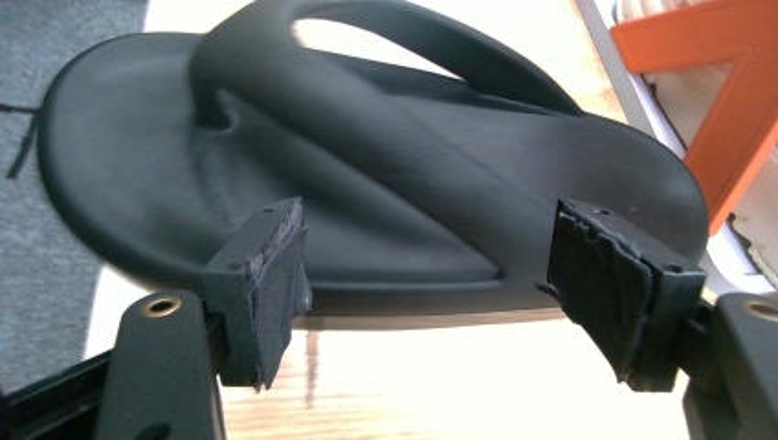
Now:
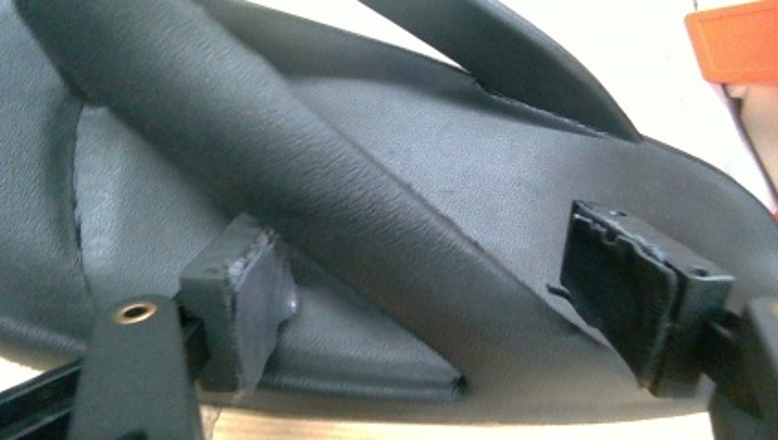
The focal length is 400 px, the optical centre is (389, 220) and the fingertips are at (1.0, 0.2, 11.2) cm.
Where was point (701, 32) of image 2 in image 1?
[621, 38]
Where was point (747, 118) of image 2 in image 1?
[660, 97]
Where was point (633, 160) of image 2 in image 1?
[581, 130]
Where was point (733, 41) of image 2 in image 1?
[644, 43]
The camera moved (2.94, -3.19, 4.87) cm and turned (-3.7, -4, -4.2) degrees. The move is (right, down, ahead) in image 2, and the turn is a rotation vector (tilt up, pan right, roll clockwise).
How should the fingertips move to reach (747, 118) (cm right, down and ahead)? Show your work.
In image 1: (660, 97)
Lens distortion: small
Without the rotation = (660, 97) rotated by (3.7, 4, 4.2) degrees = (719, 84)
Parallax in y = 84 − 118 = -34 px
Pixels from centre = 84 − 220 = -136 px
Depth = (focal length × move down − pixels from centre × move ahead) ÷ parallax = (400 × (-3.19) − (-136) × 4.87) ÷ (-34) = (-1276 − (-662.32)) ÷ (-34) = -613.68 ÷ (-34) = 18.0 cm
Right of the camera ≈ 16.3 cm
Down from the camera ≈ -4.6 cm
From the fingertips = (right, down, depth) − fingertips = (16.3, -4.6, 18.0) − (1.0, 0.2, 11.2) = (15.3, -4.8, 6.8) cm
Between the fingers? no
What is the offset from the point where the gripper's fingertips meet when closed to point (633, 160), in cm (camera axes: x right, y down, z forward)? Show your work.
In image 1: (581, 130)
Lens distortion: small
Without the rotation = (581, 130) rotated by (3.7, 4, 4.2) degrees = (628, 115)
Parallax in y = 115 − 160 = -45 px
Pixels from centre = 115 − 220 = -105 px
Depth = (focal length × move down − pixels from centre × move ahead) ÷ parallax = (400 × (-3.19) − (-105) × 4.87) ÷ (-45) = (-1276 − (-511.35)) ÷ (-45) = -764.65 ÷ (-45) = 17.0 cm
Right of the camera ≈ 10.5 cm
Down from the camera ≈ -2.6 cm
From the fingertips = (right, down, depth) − fingertips = (10.5, -2.6, 17.0) − (1.0, 0.2, 11.2) = (9.5, -2.8, 5.8) cm
Between the fingers? no
